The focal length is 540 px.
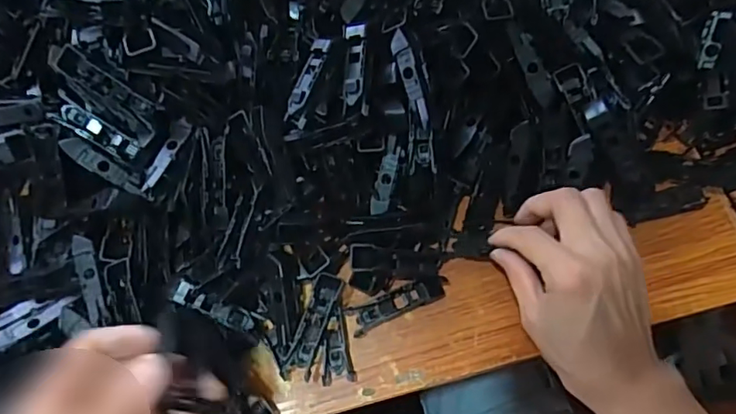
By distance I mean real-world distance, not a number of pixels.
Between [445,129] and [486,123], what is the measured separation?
0.104 ft

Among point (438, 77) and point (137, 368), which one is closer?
point (137, 368)

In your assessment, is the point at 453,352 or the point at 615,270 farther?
the point at 453,352

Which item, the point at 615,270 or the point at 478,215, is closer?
the point at 615,270

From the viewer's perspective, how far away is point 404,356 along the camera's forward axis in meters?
0.366

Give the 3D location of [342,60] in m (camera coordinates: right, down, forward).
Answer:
(-0.017, -0.097, 0.357)

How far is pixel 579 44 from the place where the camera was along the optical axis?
0.377 metres

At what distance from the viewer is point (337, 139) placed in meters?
0.370

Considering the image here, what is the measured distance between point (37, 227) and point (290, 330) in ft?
0.628

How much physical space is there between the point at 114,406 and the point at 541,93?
31.9 cm

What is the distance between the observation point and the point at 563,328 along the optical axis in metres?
0.288

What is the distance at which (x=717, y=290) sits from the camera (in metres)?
0.373

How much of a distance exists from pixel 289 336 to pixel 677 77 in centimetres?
32.8

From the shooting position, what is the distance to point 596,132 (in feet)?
1.203

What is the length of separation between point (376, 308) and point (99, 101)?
0.230m

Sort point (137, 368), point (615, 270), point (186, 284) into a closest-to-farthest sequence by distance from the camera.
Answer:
point (137, 368), point (615, 270), point (186, 284)

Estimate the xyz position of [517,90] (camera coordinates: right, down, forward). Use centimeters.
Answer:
(10.4, -8.1, 37.5)

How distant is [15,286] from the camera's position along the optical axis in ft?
1.200

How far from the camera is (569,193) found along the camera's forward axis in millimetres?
319

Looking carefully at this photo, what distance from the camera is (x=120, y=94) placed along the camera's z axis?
0.353m

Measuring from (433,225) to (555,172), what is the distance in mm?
93

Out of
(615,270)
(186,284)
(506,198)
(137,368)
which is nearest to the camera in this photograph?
(137,368)

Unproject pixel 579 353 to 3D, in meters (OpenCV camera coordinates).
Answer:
(0.113, 0.078, 0.286)
